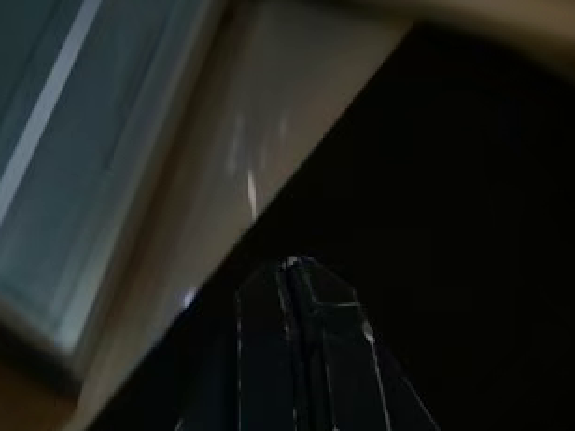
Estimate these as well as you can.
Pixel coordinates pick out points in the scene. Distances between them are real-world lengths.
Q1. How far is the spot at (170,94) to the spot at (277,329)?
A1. Roughly 69.8 cm.

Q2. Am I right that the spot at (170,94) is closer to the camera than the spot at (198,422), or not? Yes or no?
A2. No.

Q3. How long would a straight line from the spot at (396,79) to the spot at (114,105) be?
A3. Roughly 33.4 cm.

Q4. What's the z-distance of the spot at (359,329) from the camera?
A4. Roughly 8.4 cm.

